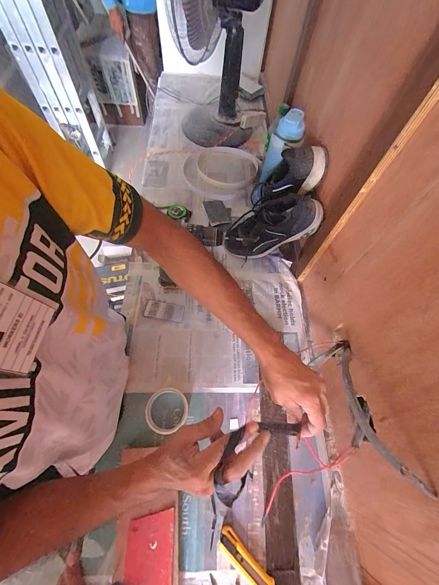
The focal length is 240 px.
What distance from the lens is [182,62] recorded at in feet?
3.583

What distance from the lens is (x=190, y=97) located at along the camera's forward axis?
109.0 cm

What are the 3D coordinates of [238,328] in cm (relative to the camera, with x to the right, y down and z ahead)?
(3.0, 5.5, 37.1)

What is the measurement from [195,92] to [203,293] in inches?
44.85

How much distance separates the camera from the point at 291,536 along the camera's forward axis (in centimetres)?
45.9

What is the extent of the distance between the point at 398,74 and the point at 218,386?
0.902 m

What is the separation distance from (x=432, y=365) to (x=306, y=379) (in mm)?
156

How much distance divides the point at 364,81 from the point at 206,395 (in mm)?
944

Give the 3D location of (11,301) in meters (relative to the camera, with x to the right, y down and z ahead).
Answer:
(-0.156, 0.007, 0.181)

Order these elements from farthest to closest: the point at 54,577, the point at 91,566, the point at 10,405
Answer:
the point at 54,577 > the point at 91,566 > the point at 10,405

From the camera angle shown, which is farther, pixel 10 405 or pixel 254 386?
pixel 254 386

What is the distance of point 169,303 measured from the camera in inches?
25.77

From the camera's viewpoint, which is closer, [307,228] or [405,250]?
[405,250]

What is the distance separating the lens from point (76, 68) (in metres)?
1.489

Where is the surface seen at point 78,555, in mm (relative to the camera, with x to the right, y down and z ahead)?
(-251, 470, 432)

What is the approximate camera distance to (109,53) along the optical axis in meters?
1.793

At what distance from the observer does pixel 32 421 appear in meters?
0.203

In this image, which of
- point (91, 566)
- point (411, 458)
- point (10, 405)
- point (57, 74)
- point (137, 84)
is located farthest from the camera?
point (137, 84)

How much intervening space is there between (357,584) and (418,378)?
1.364 feet

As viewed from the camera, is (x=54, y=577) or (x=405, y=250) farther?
(x=54, y=577)

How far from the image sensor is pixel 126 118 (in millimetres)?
2087

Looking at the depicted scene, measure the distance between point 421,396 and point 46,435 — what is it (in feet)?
1.460

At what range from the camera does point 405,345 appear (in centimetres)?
35.1
